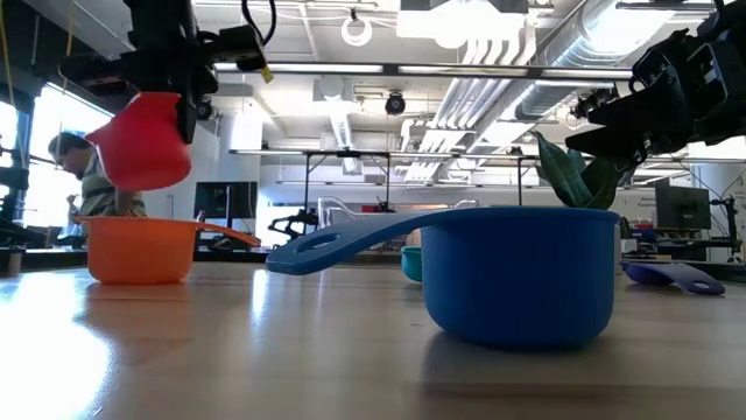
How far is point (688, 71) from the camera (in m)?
0.376
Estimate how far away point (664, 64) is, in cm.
39.0
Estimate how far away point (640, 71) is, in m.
0.423
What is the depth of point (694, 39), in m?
0.366
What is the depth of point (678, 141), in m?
0.386
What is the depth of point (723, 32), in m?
0.389
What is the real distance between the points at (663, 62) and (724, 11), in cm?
7.8
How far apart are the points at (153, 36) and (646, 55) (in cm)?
49.9
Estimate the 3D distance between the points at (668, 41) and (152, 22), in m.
0.509
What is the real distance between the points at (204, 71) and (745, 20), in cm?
53.5
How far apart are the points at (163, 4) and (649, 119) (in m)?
0.468
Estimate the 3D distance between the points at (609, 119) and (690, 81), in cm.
6.7
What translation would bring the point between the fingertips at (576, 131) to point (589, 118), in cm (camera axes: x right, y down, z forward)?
-0.4, -0.6, -3.2
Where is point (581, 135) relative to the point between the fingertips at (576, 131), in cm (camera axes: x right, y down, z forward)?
2.0, 0.0, 2.8
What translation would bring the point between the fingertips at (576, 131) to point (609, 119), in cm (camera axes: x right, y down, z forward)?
1.1, -0.3, -3.9
